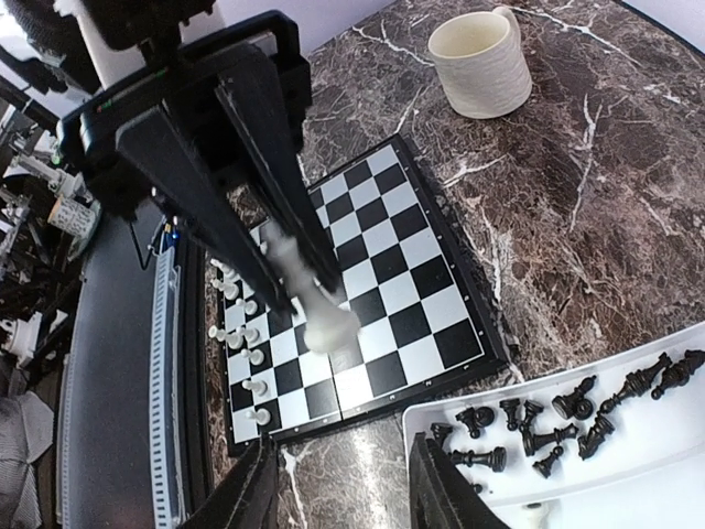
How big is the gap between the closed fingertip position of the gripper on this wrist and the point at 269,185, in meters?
0.082

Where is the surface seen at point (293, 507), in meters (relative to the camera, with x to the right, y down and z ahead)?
(-0.045, 0.224, 0.298)

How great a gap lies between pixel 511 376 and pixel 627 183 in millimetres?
197

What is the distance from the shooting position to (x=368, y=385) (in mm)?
301

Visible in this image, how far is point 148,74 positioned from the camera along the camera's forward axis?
11.1 cm

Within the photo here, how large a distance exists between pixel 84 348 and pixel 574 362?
83.8cm

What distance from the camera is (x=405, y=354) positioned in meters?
0.296

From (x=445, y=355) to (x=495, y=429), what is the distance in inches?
2.73

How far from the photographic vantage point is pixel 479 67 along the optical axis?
0.313 m

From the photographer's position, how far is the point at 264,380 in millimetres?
358

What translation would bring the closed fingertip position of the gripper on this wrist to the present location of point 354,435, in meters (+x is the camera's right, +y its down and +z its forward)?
(0.010, 0.095, 0.210)

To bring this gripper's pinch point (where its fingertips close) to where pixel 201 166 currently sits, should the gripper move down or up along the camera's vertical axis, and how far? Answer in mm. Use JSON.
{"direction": "up", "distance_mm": 81}

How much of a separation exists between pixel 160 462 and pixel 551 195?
539mm

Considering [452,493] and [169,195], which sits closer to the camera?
[452,493]

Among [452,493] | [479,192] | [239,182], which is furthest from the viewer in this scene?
[479,192]

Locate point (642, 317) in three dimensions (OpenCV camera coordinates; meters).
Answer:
(0.224, 0.039, 0.218)

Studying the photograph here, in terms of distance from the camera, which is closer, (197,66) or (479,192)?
(197,66)

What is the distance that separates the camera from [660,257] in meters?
0.224

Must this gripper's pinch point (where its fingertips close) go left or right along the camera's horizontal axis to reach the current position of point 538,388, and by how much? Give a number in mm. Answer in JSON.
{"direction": "right", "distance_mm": 139}

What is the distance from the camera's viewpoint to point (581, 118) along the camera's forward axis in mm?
309

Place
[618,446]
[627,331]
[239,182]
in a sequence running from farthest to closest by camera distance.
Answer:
[627,331] > [618,446] > [239,182]

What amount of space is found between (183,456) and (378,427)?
0.860ft

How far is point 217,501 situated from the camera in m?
0.063

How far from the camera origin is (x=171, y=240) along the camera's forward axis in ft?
2.018

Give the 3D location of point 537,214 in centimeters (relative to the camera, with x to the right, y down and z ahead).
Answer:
(17.1, -4.4, 30.0)

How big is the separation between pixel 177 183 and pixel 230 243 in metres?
0.024

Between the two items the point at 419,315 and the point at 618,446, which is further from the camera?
the point at 419,315
